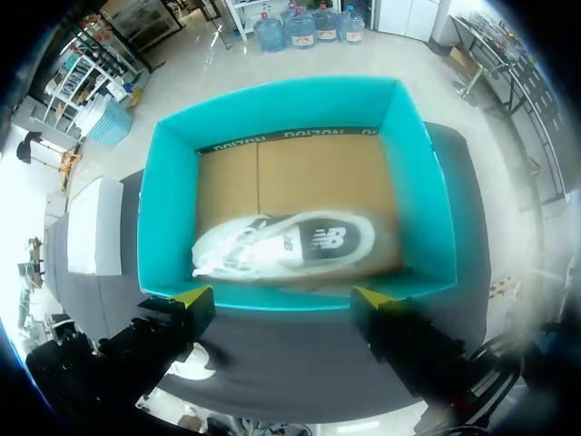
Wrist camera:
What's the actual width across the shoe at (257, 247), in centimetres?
Roughly 7.8 cm
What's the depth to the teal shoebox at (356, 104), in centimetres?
Roughly 25.4 cm
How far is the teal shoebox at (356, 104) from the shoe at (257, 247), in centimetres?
Roughly 27.0 cm
